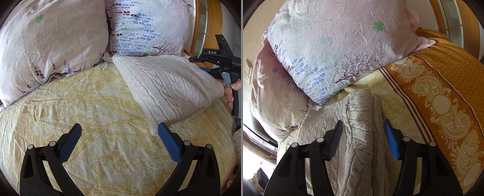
[request] Range to the surface at (403, 30) (inches)? Roughly is fine.
[reply] 7 in
[request] Check if the surface at (405, 102) is closer to camera than the surface at (290, 68).
[reply] yes
[request] Figure out whether the surface at (327, 140) or the surface at (361, 73) is nearer the camera.
[reply] the surface at (327, 140)
[request] Check which of the surface at (354, 46) and the surface at (293, 82) is farther from the camera.
[reply] the surface at (293, 82)
